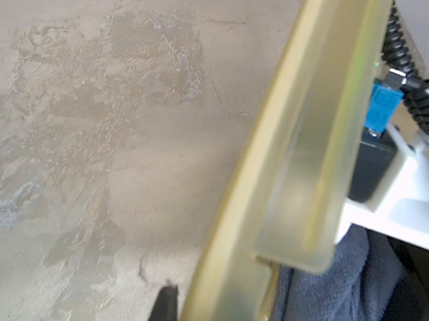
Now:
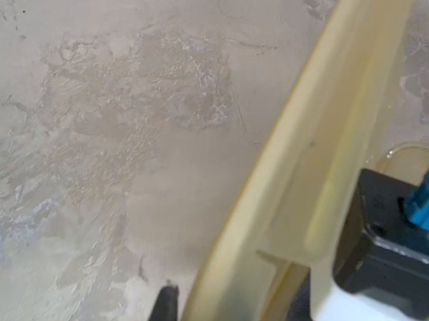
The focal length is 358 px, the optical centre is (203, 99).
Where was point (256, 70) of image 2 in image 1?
[227, 45]
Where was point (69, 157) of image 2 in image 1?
[48, 139]
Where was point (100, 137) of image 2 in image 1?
[78, 118]
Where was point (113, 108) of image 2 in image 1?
[89, 89]
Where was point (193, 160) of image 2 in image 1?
[172, 134]
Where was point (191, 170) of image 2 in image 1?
[170, 143]
